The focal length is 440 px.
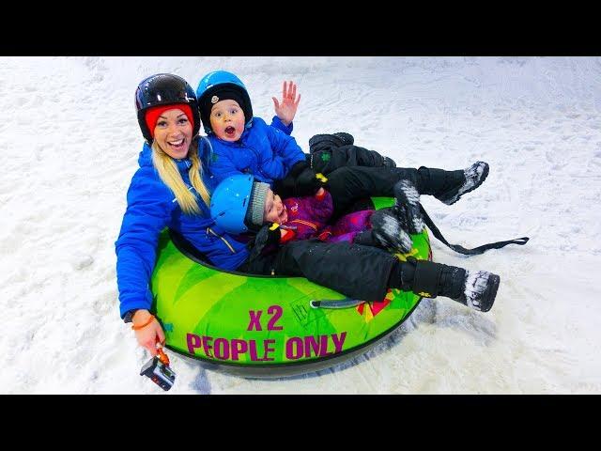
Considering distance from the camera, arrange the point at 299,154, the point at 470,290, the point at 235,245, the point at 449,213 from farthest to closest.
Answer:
the point at 449,213 → the point at 299,154 → the point at 235,245 → the point at 470,290

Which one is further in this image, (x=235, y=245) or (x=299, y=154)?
(x=299, y=154)

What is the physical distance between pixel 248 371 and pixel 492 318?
1.52m

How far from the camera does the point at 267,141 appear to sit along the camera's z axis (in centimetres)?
290

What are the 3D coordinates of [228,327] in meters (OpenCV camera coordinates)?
(-0.34, 0.49, 2.12)

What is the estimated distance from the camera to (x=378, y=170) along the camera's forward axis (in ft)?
9.76

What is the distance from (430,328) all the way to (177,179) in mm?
1716

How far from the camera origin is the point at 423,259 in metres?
2.41

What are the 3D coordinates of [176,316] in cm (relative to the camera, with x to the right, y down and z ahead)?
(-61, 44, 217)

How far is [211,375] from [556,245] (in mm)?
2686

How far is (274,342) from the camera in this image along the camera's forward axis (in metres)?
2.13

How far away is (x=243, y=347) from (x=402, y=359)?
94 centimetres

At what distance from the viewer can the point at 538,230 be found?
3.57 m

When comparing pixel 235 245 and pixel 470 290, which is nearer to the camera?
pixel 470 290

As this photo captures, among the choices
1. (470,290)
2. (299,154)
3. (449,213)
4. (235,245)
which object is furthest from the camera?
(449,213)

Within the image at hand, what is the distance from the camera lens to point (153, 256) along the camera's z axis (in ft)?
7.49

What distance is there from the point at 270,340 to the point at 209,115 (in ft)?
4.51

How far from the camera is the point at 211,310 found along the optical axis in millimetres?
2162

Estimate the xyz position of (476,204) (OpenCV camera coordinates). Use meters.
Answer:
(1.57, -0.19, 3.96)

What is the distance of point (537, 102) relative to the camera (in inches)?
229

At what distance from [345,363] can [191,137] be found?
5.05 ft

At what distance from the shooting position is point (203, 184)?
8.06 feet

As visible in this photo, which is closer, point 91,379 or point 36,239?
point 91,379
